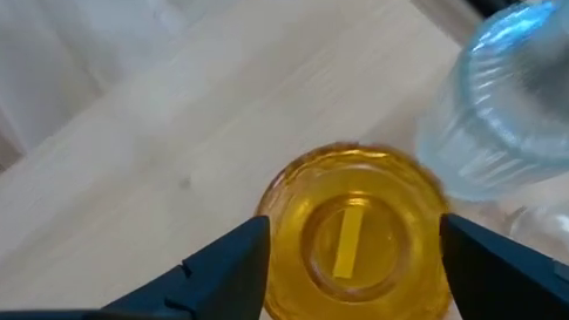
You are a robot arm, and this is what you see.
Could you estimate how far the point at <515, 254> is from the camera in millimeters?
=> ~72 millimeters
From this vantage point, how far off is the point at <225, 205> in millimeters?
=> ~216 millimeters
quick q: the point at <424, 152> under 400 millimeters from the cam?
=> yep
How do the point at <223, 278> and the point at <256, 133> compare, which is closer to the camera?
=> the point at <223, 278>
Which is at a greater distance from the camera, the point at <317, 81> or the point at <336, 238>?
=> the point at <317, 81>
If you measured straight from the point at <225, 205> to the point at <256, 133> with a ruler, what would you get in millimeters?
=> ~45 millimeters
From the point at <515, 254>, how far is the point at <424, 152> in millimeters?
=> ~125 millimeters
